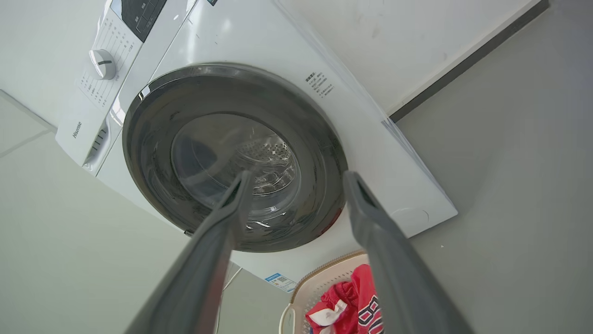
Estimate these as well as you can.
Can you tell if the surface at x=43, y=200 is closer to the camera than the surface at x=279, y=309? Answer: No
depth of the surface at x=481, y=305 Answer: Roughly 0.433 meters
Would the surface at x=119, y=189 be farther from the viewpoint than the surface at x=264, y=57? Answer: Yes
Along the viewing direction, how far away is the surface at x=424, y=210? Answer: Roughly 0.549 meters
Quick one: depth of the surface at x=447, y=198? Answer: Roughly 0.530 meters
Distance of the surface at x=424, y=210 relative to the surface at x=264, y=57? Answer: Roughly 0.497 meters
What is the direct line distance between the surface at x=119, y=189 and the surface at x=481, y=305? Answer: Roughly 0.860 meters
